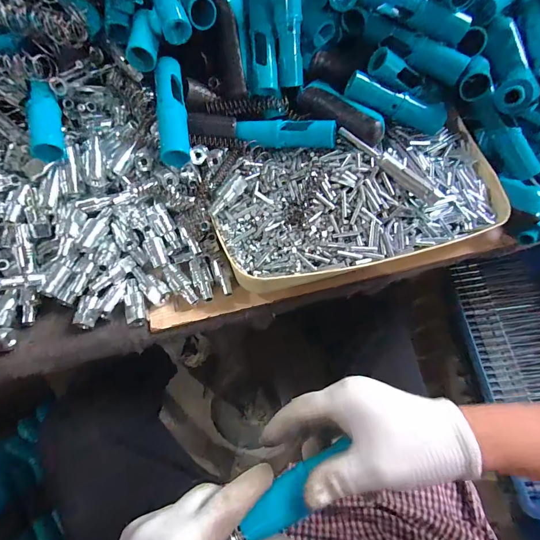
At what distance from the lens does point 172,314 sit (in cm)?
36.7

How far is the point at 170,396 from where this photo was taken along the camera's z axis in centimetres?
90.5

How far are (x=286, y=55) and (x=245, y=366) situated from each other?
0.798 meters

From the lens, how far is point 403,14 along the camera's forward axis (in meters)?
0.367

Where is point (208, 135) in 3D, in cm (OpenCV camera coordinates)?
(-7.3, -16.1, 39.3)

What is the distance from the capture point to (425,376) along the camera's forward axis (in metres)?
0.876

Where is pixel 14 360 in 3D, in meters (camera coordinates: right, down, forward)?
(-0.264, 0.093, 0.344)

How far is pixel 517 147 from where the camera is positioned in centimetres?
40.5

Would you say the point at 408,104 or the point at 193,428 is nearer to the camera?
the point at 408,104

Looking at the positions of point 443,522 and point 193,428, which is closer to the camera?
point 443,522

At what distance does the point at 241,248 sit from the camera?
1.171 feet

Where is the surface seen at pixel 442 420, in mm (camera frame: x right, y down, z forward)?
(118, 103, 234)

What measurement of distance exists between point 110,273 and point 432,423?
0.326 meters

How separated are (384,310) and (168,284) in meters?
0.369

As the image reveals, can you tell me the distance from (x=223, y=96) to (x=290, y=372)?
785mm

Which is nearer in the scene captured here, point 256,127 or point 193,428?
point 256,127

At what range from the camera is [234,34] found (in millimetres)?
382

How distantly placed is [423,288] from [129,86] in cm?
77.2

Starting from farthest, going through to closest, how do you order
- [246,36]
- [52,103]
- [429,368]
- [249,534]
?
[429,368], [246,36], [52,103], [249,534]

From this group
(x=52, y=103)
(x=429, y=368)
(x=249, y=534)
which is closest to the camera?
(x=249, y=534)

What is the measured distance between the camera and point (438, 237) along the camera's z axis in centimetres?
37.3

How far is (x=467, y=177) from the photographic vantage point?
405 millimetres

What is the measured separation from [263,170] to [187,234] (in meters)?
0.117
